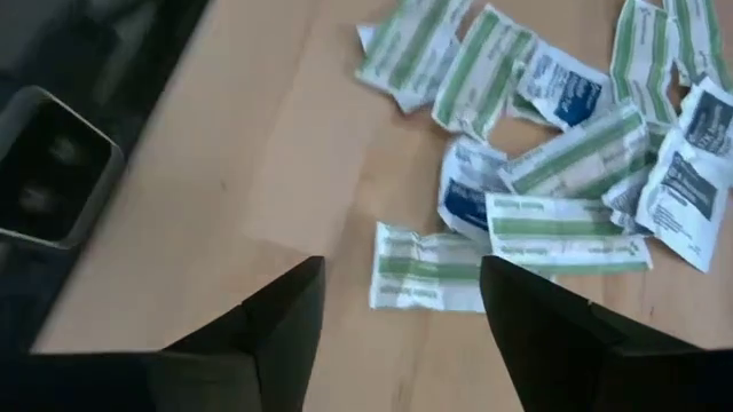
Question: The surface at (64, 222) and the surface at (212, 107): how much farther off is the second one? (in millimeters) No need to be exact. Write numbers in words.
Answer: Thirty-nine millimetres

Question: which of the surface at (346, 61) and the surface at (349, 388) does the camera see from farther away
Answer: The surface at (346, 61)

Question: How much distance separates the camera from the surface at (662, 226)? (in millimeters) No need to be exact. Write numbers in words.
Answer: One hundred eighty-one millimetres

